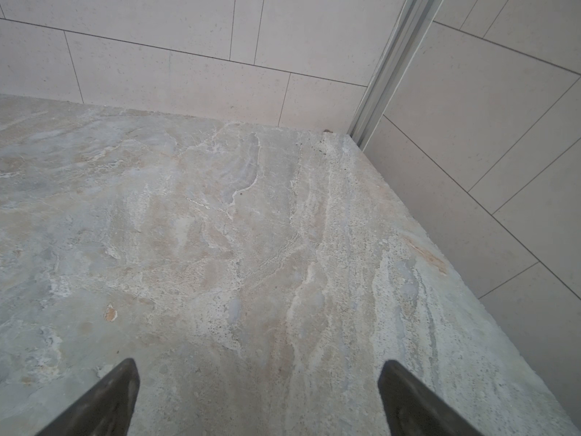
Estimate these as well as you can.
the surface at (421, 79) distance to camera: 15 in
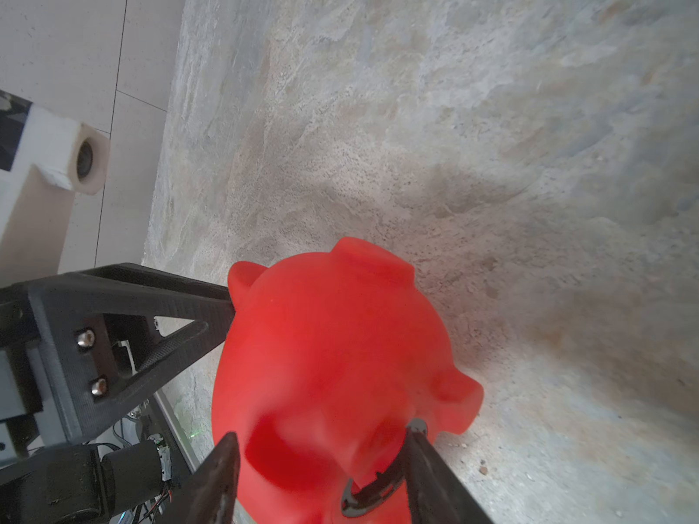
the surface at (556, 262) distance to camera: 6 in
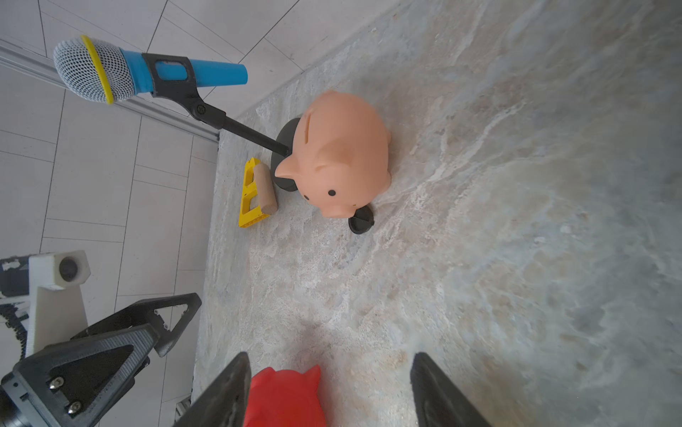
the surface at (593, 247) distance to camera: 7 in
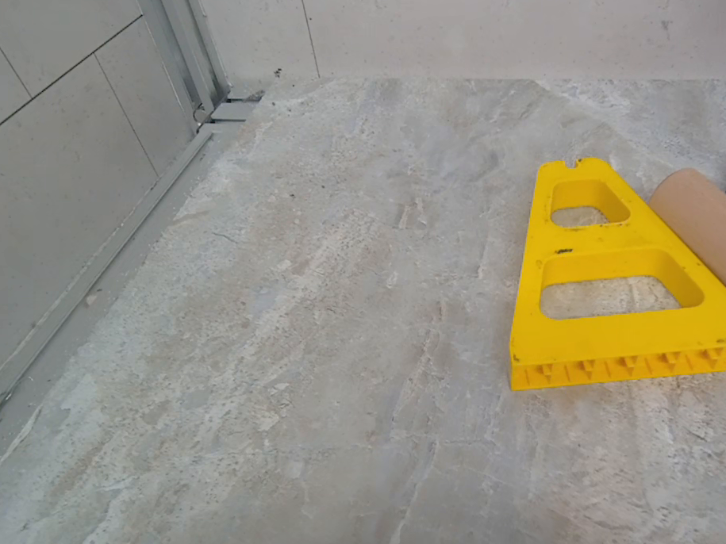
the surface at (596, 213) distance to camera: 10 in
